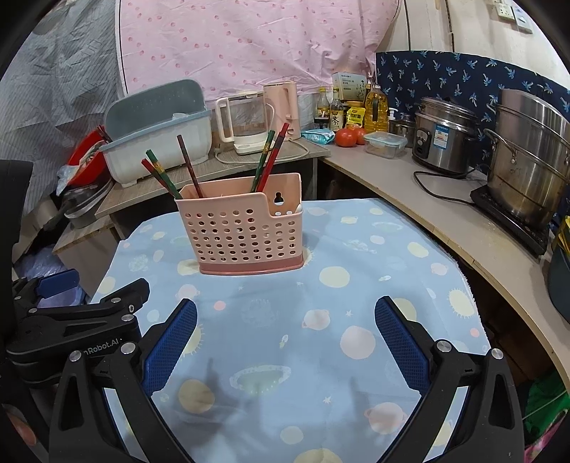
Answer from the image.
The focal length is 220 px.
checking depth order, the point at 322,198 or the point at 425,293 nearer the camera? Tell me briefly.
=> The point at 425,293, I think.
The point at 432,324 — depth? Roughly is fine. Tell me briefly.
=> The point at 432,324 sits about 0.25 meters away.
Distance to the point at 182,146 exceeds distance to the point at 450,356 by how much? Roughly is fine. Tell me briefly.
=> 0.25 meters behind.
